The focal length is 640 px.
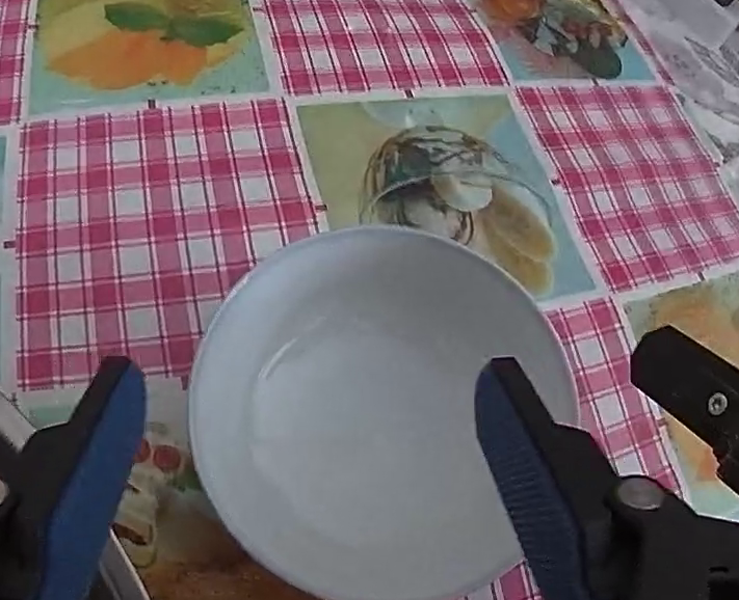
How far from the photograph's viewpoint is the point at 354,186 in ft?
0.884

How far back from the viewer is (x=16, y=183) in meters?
0.231

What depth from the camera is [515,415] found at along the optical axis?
10.2cm

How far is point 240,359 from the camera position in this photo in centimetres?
18.4

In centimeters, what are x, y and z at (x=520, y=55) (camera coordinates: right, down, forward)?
(8.7, -13.3, 33.1)

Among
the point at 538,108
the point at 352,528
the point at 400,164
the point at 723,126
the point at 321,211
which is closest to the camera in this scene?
the point at 352,528

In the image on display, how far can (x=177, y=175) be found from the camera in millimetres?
251

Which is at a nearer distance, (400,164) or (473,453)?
(473,453)

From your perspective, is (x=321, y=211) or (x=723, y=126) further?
(x=723, y=126)

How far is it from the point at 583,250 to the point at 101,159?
0.218 m

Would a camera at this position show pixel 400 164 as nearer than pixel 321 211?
No

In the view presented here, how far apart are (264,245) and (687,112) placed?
280mm

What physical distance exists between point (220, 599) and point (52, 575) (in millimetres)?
139

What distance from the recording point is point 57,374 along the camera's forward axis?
206 millimetres

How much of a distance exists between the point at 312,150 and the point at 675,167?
20.5 centimetres

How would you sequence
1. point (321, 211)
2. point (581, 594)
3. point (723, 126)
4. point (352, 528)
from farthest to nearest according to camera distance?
1. point (723, 126)
2. point (321, 211)
3. point (352, 528)
4. point (581, 594)

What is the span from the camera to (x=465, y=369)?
212mm

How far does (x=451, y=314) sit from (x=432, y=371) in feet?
0.066

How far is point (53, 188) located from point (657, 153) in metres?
0.308

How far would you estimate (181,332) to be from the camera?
225mm

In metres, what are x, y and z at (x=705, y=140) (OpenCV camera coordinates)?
(0.208, -0.089, 0.344)

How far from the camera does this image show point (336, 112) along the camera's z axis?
0.284 m

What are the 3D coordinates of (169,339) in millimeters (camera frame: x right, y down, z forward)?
(-71, 16, 222)
